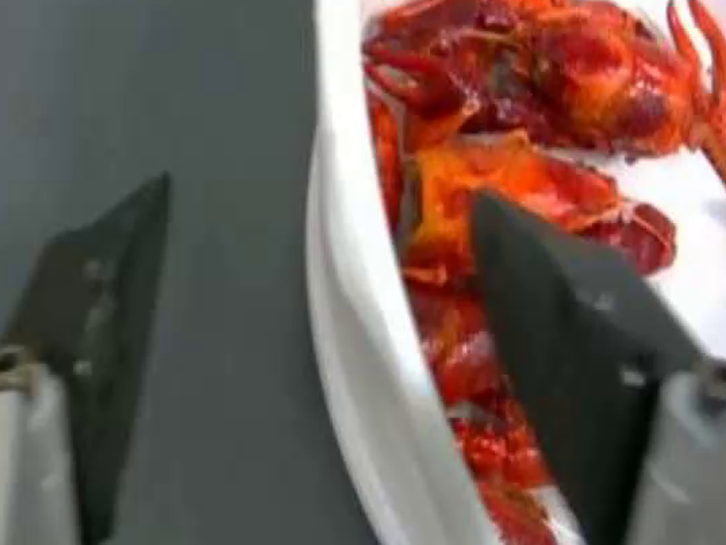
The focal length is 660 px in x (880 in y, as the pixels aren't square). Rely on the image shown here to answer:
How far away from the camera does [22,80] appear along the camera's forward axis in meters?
0.174

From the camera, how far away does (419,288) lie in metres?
0.169

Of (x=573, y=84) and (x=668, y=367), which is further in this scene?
(x=573, y=84)

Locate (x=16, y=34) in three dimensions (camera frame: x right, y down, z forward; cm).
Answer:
(-10.0, -5.2, 17.6)

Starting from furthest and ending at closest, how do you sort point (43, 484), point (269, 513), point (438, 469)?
1. point (269, 513)
2. point (438, 469)
3. point (43, 484)

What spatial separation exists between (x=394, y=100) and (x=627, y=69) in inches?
2.52

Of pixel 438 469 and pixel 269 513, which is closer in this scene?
pixel 438 469

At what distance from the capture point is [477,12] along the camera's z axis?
193 mm

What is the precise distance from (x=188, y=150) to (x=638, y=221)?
12.8cm

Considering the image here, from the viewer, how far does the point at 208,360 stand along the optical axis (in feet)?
0.573

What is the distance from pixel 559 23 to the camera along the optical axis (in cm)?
19.3

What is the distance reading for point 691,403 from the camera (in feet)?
0.272

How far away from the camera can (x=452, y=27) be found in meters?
0.192

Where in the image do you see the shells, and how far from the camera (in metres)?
(553, 65), 0.190 metres

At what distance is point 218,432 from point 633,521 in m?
0.108

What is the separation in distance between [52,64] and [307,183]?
3.13 inches

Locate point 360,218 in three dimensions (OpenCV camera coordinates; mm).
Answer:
(-1, -6, 94)

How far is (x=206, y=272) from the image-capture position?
0.180 meters
